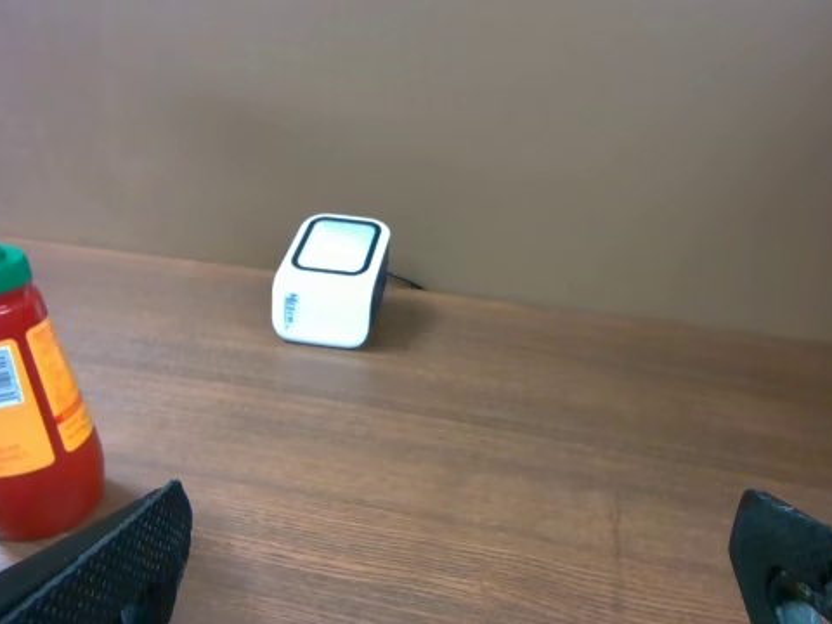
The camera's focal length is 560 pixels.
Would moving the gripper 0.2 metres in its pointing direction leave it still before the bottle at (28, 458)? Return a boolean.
false
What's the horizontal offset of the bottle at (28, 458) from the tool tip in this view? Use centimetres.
Best guess: 21.3 centimetres left.
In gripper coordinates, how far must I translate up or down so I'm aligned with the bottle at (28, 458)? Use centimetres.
You'd move 10.8 centimetres down.
